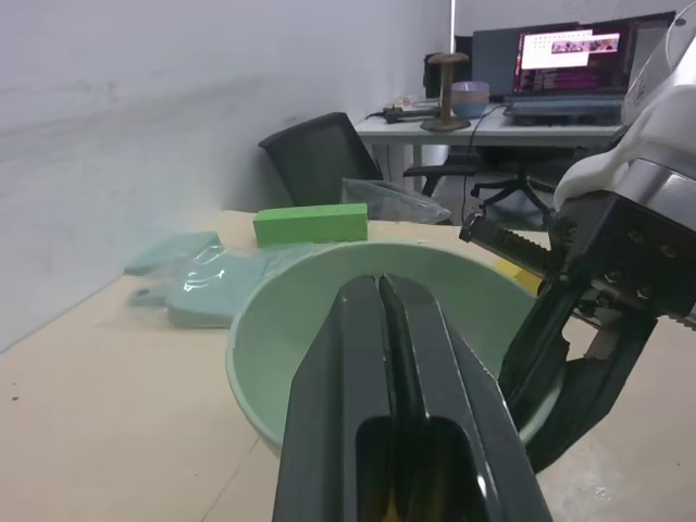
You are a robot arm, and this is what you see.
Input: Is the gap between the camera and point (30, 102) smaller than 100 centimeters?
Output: Yes.
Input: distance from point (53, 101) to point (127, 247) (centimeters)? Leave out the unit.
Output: 22.4
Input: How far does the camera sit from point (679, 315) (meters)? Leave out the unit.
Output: 0.137
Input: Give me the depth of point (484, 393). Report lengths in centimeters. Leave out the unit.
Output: 6.3
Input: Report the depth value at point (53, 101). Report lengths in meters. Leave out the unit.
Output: 0.570
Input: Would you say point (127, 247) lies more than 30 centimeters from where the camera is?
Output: Yes.
